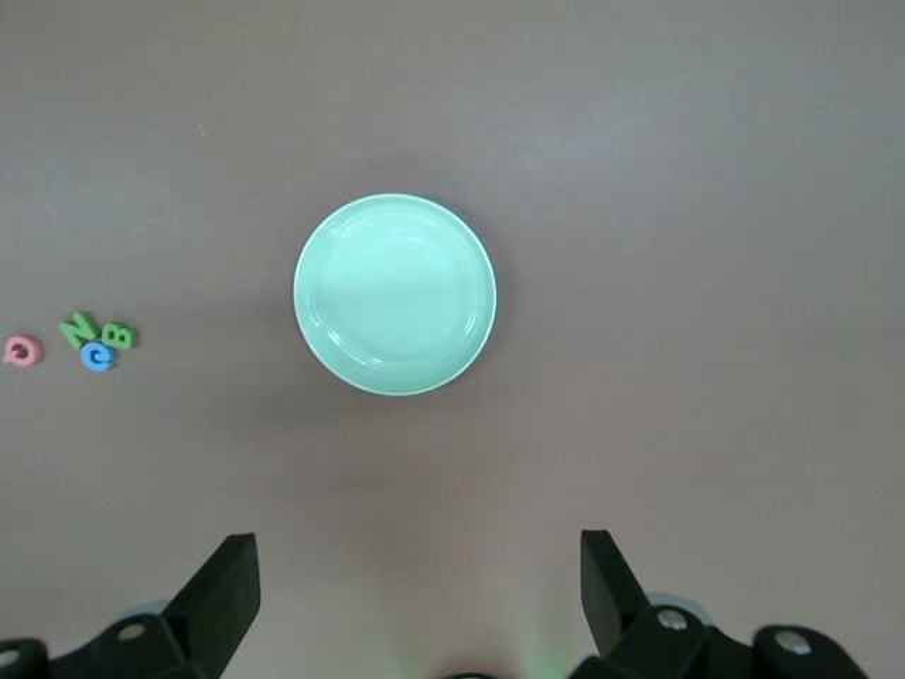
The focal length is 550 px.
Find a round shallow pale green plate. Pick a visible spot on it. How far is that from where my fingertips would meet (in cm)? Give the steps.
Where the fingertips would meet: pixel (419, 541), depth: about 16.4 cm
Round shallow pale green plate: pixel (393, 275), depth: about 55.1 cm
Forward = object depth - fingertip depth = 55.1 - 16.4 = 38.7 cm
Right of the fingertips: about -5.1 cm
Down from the fingertips: about -12.7 cm
Distance = sqrt(forward^2 + right^2 + down^2) = sqrt(38.7^2 + (-5.1)^2 + (-12.7)^2) = 41.0 cm
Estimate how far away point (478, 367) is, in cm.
57.4
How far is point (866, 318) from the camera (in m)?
0.545
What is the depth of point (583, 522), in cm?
61.2
